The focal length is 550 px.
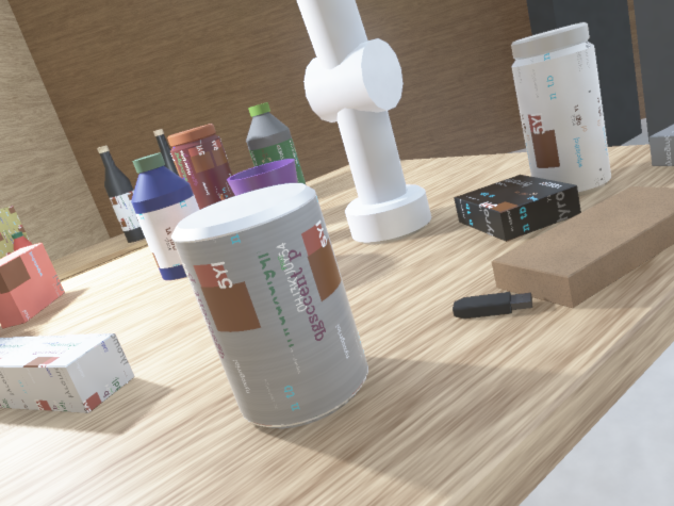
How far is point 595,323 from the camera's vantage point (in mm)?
290

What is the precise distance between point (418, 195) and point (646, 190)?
192 mm

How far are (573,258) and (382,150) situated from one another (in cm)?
22.8

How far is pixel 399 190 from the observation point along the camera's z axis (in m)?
0.521

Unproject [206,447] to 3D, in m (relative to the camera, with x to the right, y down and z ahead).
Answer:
(-0.067, 0.100, 0.286)

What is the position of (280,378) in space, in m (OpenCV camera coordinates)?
(-0.027, 0.060, 0.267)

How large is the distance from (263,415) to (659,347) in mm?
212

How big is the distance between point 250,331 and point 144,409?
129mm

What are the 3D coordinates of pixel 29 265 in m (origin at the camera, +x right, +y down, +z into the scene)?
(-0.348, 0.014, 0.639)

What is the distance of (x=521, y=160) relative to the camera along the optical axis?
673mm

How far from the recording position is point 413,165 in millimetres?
831

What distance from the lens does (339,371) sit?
0.277 m

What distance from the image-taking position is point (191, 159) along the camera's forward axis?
74.3 cm

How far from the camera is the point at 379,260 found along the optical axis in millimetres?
478

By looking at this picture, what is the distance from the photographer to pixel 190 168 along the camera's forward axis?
0.748 metres

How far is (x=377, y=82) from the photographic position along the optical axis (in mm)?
480

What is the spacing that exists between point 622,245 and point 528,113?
0.643 feet

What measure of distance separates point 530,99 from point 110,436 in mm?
408
